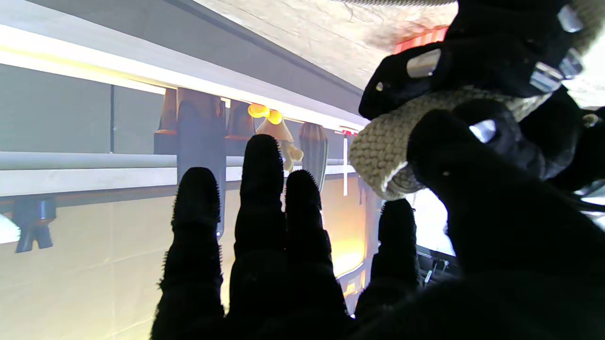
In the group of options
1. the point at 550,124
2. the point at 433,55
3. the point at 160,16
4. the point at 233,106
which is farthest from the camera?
the point at 233,106

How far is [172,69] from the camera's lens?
0.380 meters

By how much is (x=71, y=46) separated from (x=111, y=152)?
12.5 centimetres

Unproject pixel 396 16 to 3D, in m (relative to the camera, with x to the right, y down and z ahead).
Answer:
(0.130, -0.211, 0.352)

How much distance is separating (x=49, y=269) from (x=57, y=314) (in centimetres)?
5.5

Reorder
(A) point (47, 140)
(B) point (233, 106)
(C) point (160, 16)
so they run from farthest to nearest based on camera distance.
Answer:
(B) point (233, 106)
(C) point (160, 16)
(A) point (47, 140)

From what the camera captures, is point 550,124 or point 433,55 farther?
point 550,124

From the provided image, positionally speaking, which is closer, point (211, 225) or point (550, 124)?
point (211, 225)

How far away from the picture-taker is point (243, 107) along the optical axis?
0.489m

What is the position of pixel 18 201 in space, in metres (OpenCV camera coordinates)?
(-0.294, 0.032, 0.262)

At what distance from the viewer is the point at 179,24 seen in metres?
0.385

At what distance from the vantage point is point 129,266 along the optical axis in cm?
34.8

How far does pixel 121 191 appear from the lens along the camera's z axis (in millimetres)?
336

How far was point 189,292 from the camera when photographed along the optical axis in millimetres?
91

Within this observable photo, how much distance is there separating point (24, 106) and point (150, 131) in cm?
12.5

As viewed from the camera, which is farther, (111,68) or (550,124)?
(111,68)

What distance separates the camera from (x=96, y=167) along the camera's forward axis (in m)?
0.314

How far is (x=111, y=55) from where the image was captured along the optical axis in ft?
1.048

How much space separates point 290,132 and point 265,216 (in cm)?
51.6

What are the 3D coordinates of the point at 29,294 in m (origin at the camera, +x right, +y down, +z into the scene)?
(-0.294, 0.134, 0.271)

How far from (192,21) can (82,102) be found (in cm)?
20.3

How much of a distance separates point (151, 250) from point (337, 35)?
451 millimetres

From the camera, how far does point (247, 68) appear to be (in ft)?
1.611
